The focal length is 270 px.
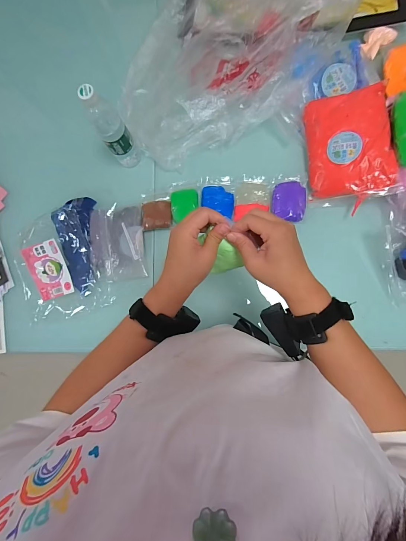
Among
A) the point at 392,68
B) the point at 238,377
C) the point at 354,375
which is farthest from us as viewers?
the point at 392,68

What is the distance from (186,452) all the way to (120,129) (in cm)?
63.4

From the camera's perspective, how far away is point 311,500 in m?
0.146

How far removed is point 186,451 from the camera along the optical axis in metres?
0.172

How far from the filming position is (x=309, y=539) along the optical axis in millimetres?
134

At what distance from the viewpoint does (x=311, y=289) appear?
0.318 meters

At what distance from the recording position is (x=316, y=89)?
646mm

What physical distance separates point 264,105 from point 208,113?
0.133 m

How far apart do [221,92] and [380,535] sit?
0.750 meters

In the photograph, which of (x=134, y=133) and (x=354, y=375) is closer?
(x=354, y=375)

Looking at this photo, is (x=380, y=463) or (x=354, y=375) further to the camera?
(x=354, y=375)

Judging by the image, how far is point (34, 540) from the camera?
0.132 meters

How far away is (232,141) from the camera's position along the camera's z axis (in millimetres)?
670

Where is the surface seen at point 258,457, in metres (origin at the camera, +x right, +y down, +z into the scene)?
(0.035, 0.117, 0.167)

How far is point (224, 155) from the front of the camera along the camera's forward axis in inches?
27.81

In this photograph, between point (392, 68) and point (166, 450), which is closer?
point (166, 450)

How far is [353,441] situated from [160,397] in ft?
0.467

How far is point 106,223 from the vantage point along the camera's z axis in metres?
0.677

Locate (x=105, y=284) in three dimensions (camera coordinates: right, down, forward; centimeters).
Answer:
(-24.2, 3.5, 66.6)

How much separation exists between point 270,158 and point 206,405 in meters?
0.654

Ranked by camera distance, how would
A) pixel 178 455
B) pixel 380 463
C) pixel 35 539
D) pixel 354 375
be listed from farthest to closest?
pixel 354 375, pixel 380 463, pixel 178 455, pixel 35 539

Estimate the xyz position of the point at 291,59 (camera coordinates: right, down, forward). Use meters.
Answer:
(0.202, -0.483, 0.613)

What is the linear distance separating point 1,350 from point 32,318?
12.4 centimetres
